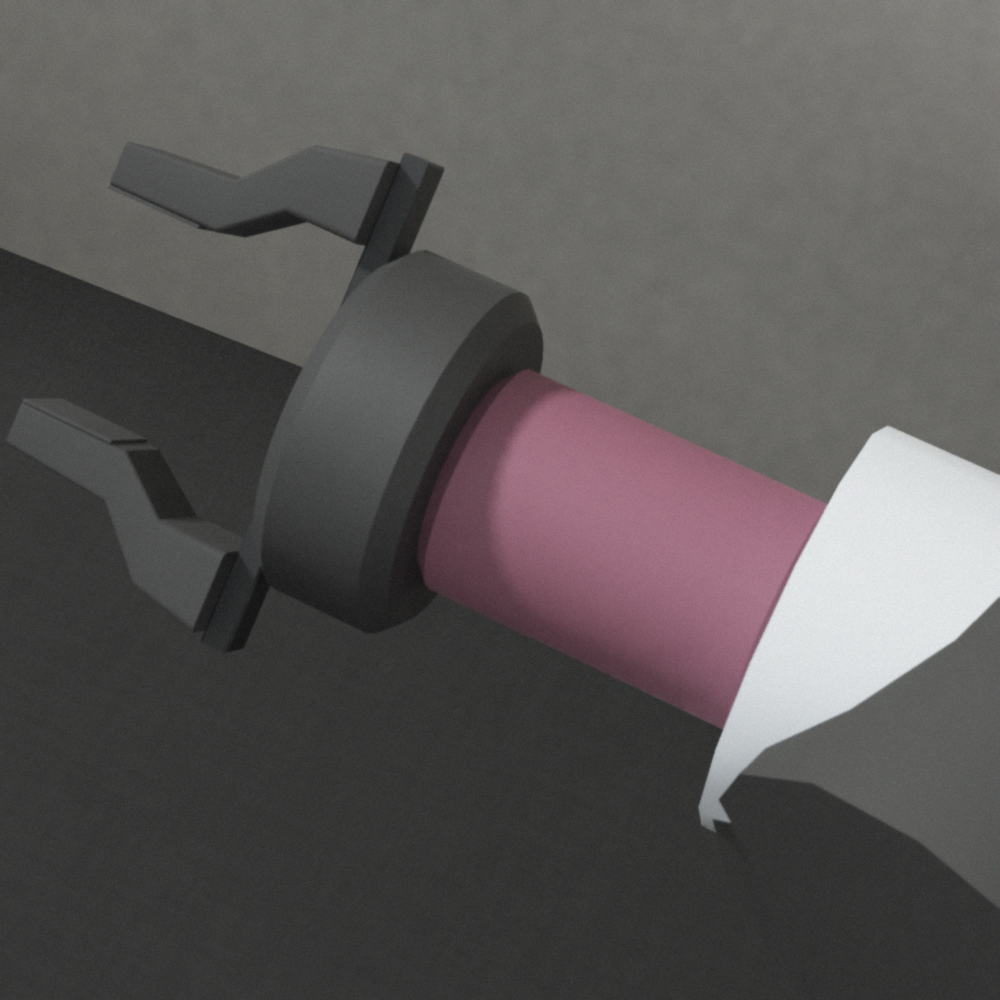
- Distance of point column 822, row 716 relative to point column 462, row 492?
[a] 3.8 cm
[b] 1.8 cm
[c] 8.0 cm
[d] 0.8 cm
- c
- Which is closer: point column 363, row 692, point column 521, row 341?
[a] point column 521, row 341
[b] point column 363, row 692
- a
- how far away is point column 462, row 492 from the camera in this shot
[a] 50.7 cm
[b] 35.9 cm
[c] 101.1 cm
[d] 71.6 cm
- a
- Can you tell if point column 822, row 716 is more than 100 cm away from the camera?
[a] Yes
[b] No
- b
